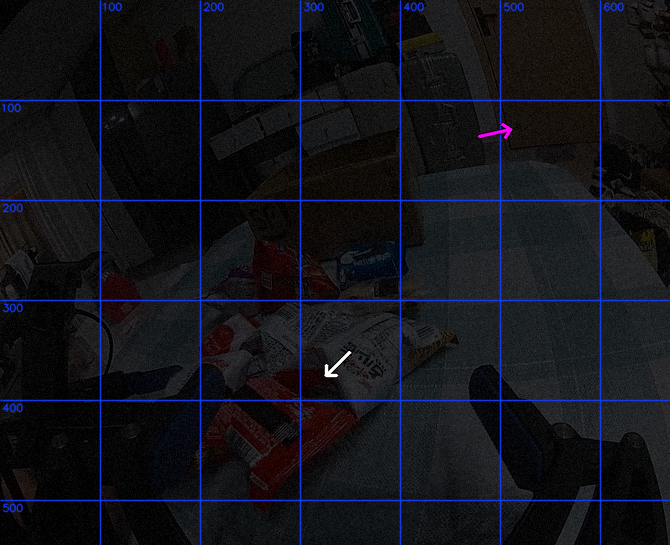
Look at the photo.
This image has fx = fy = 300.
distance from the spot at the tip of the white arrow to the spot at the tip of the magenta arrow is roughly 95.6 inches
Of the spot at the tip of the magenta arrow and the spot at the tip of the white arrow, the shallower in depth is the spot at the tip of the white arrow.
